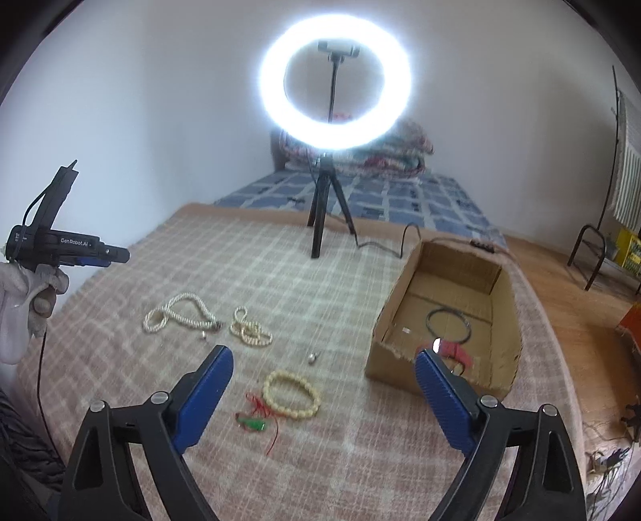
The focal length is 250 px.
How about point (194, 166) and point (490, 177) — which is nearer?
point (194, 166)

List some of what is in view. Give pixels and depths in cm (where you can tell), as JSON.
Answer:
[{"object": "dark ring bangle", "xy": [449, 325]}, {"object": "cream bead bracelet", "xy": [293, 395]}, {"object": "black tripod", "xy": [321, 217], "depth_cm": 47.1}, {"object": "open cardboard box", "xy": [501, 321], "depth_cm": 29.0}, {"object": "thinner cream bead strand", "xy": [250, 333]}]

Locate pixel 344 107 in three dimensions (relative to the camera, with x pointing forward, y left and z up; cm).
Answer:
(133.0, -14.7, 112.2)

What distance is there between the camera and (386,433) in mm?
208

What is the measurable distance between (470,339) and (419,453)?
0.598 feet

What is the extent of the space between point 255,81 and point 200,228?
782 mm

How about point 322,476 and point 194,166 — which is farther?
point 194,166

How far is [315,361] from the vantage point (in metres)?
0.28

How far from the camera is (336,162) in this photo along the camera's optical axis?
1126 mm

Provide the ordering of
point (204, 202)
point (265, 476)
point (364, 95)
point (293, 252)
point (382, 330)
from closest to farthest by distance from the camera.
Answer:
point (265, 476), point (382, 330), point (293, 252), point (204, 202), point (364, 95)

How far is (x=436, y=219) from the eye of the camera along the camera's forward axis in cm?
70.4

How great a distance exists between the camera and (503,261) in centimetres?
48.3

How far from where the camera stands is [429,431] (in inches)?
8.01

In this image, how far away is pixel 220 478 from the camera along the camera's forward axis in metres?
0.16

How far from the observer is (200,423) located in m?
0.07

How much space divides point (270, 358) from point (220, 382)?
204 millimetres

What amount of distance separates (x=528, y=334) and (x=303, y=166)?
1.17 meters

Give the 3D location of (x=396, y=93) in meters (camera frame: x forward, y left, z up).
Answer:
(0.304, -0.121, 0.300)
